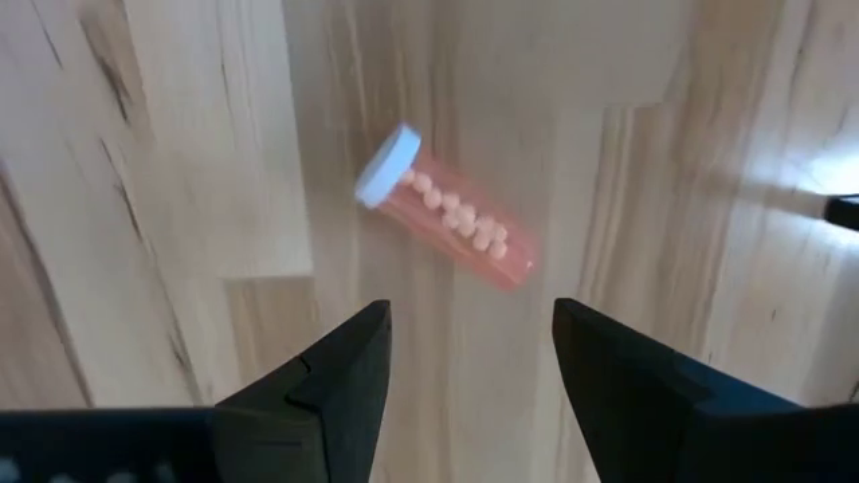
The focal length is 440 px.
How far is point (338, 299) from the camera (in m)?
0.167
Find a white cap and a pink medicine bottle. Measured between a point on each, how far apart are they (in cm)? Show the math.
White cap: at (395, 156), depth ≈ 13.1 cm
Pink medicine bottle: at (410, 187), depth ≈ 15.6 cm
Difference across the image ≈ 0.7 cm
Depth difference = 15.6 − 13.1 = 2.5 cm
Total distance = √(difference across the image² + depth difference²) = √(0.7² + 2.5²) = 2.6 cm
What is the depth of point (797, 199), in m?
0.178
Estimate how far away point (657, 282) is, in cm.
18.3
